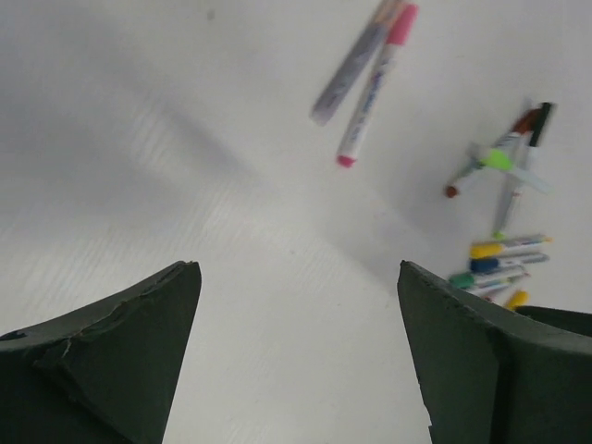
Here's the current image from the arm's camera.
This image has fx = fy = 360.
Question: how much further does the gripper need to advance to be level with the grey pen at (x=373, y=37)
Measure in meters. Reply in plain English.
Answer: About 0.175 meters.

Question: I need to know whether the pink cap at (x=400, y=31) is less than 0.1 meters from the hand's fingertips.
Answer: no

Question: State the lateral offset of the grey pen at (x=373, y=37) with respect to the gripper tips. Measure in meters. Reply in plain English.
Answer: 0.050 meters to the right.

